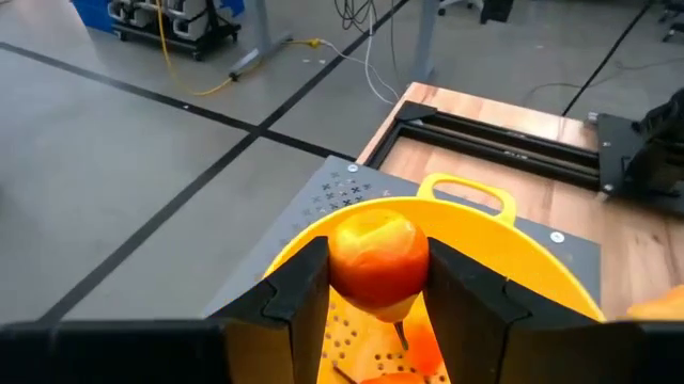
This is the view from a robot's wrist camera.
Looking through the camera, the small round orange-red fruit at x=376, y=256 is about 86 millimetres away.
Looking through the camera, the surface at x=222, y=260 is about 1394 millimetres away.
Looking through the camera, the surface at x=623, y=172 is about 490 millimetres away.
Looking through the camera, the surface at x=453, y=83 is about 2335 millimetres away.
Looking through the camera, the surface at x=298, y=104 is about 2180 millimetres away.
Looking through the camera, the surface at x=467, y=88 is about 2292 millimetres away.
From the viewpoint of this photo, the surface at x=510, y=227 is 174 millimetres away.
